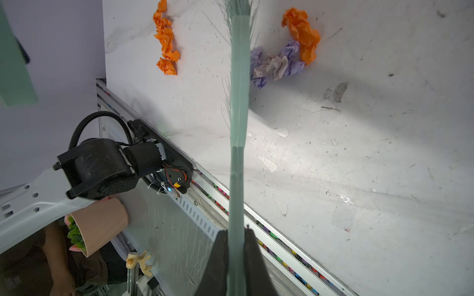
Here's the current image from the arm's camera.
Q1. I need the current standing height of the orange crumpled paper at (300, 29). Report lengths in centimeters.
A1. Its top is 2.3 centimetres up.

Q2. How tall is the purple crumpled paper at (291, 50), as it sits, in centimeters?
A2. I'd say 2.4 centimetres.

